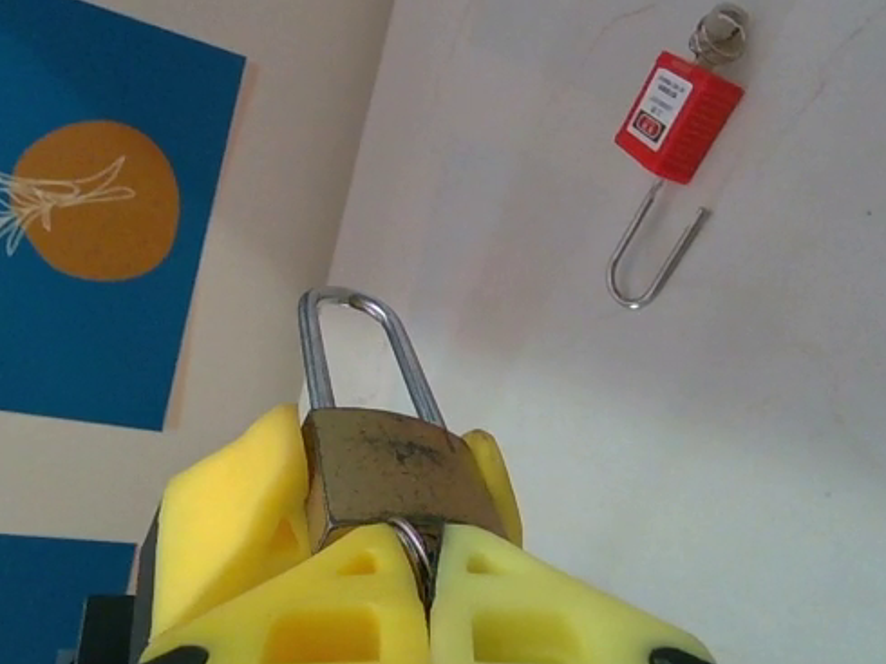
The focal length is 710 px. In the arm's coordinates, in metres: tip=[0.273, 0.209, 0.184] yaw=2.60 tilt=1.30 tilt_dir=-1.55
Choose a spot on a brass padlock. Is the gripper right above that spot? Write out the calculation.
Brass padlock: at (384, 467)
Going straight down, the gripper lands: right of the image
Offset right in the image ≈ -0.007 m
Offset up in the image ≈ 0.015 m
Image right, in the arm's axes = (cos(yaw), sin(yaw)) = (cos(2.60), sin(2.60)) = (-0.857, 0.516)
Image up, in the arm's axes = (-sin(yaw), cos(yaw)) = (-0.516, -0.857)
Move = offset right × image right + offset up × image up = -0.007 × (-0.857, 0.516) + 0.015 × (-0.516, -0.857) = (-0.002, -0.016) m
Target = tip + move = (0.273, 0.209) + (-0.002, -0.016) = (0.271, 0.193) m
Length of the move = √((-0.002)² + (-0.016)²) = 0.016 m
Lined up (within 0.02 m)? 0.016 < 0.02, so yes
